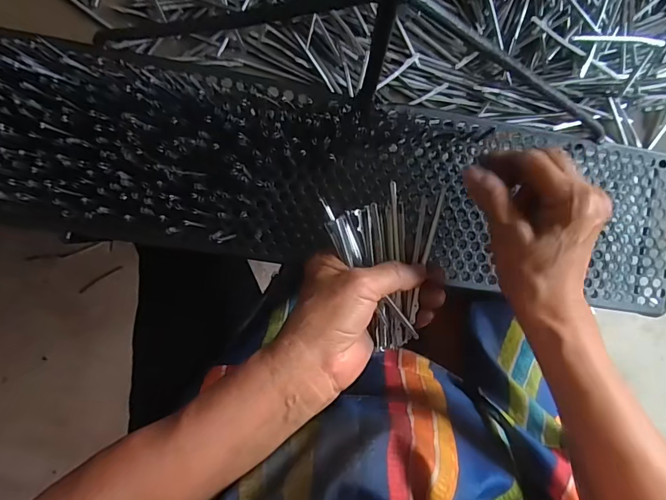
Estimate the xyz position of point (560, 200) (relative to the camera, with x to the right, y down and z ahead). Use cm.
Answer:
(13.9, -3.0, 24.5)

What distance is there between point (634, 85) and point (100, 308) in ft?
3.347

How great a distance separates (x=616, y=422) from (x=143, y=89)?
39.3 cm

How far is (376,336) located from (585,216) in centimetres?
16.2

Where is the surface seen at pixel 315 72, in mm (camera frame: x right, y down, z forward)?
(-15, -175, 427)

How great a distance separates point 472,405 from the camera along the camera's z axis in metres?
0.385

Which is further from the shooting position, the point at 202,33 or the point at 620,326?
the point at 620,326

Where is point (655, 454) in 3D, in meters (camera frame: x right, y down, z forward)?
(0.211, 0.133, 0.255)

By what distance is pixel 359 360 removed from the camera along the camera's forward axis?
0.288m

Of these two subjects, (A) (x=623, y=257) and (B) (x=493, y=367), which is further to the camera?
(B) (x=493, y=367)

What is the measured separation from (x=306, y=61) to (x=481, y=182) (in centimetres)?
25.0

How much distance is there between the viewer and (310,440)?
288 mm

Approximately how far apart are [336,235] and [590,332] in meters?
0.183

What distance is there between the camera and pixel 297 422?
0.277 metres

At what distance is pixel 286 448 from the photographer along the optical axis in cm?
28.8

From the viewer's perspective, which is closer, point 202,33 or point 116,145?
point 116,145

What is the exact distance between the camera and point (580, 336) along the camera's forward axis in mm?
262

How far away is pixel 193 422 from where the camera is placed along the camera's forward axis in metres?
0.264

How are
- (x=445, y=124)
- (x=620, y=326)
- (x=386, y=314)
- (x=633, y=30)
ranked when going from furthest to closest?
(x=620, y=326) > (x=633, y=30) > (x=445, y=124) > (x=386, y=314)

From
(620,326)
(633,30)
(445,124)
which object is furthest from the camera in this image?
(620,326)

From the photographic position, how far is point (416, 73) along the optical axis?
0.429 meters

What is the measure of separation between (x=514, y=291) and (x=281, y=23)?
1.114ft

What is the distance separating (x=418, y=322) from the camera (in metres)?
0.311
